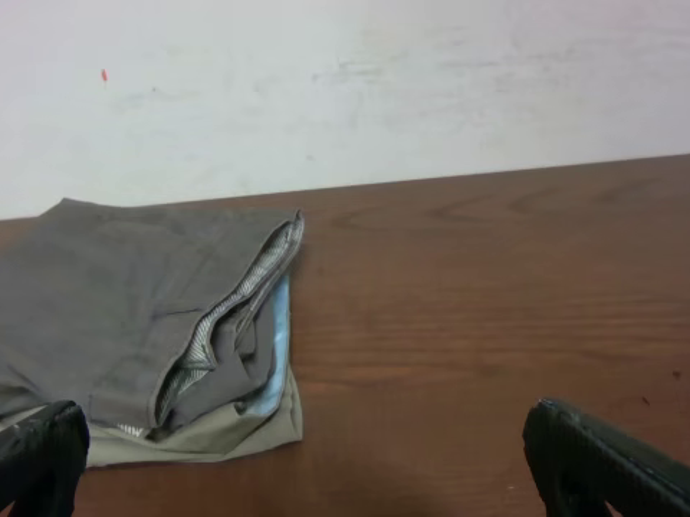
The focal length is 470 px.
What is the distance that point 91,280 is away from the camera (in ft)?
1.079

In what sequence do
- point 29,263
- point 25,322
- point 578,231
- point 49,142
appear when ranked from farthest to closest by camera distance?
point 49,142
point 578,231
point 29,263
point 25,322

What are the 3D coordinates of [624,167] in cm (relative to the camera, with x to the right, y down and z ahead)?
(36.3, -11.9, 63.5)

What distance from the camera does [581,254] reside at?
1.514ft

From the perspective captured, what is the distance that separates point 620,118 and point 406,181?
0.934 ft

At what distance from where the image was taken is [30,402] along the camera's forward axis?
0.832ft

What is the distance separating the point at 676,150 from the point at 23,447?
790 mm

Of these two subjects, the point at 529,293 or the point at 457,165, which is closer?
the point at 529,293

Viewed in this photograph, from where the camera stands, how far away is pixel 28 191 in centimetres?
57.7

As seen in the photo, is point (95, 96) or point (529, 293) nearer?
point (529, 293)

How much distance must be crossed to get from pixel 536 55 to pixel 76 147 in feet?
1.879

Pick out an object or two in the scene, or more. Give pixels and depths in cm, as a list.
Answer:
- white wall (319, 72): 55.1 cm
- grey garment (104, 323): 28.8 cm

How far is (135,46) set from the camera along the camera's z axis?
1.675 ft

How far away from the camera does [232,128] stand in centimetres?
57.0

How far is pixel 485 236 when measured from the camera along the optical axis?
499 mm

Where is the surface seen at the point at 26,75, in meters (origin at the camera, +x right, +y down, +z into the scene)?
(-0.369, -0.213, 0.509)

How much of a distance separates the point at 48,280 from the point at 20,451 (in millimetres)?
314

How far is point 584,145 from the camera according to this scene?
2.100 ft
